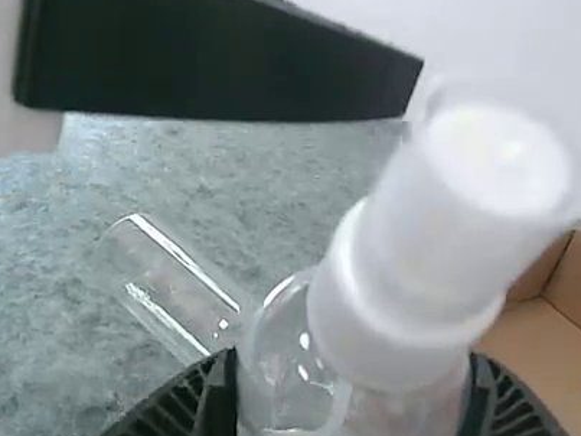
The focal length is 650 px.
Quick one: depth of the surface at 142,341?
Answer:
30 centimeters
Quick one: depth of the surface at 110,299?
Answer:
32 centimeters
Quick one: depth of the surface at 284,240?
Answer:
39 centimeters
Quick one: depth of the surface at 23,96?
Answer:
9 centimeters
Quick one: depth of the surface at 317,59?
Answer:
10 centimeters
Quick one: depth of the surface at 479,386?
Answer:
12 centimeters
